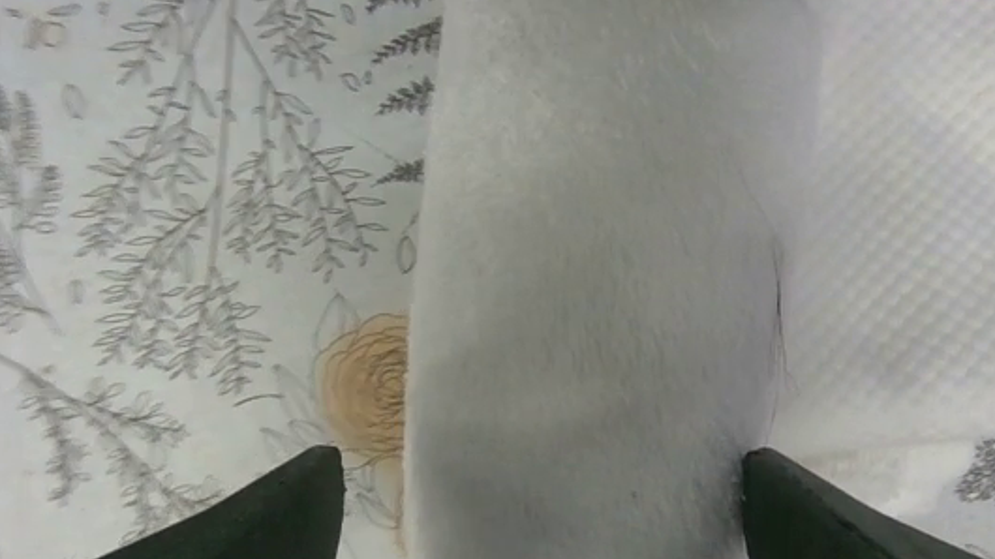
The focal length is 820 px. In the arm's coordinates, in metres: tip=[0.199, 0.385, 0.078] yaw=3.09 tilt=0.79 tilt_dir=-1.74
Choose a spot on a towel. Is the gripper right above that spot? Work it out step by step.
Towel: at (699, 293)
Spot straight below the gripper: (539, 461)
Offset right in the image: about 0.028 m
Offset up in the image: about 0.031 m
Image right, in the arm's axes = (cos(yaw), sin(yaw)) = (cos(3.09), sin(3.09)) = (-0.999, 0.052)
Image up, in the arm's axes = (-sin(yaw), cos(yaw)) = (-0.052, -0.999)
Move = offset right * image right + offset up * image up = 0.028 * (-0.999, 0.052) + 0.031 * (-0.052, -0.999) = (-0.030, -0.030) m
New position = tip + move = (0.199, 0.385) + (-0.030, -0.030) = (0.169, 0.355) m
Length of the move = sqrt((-0.030)^2 + (-0.030)^2) = 0.042 m
Lined up (within 0.02 m)? 0.042 >= 0.02, so no
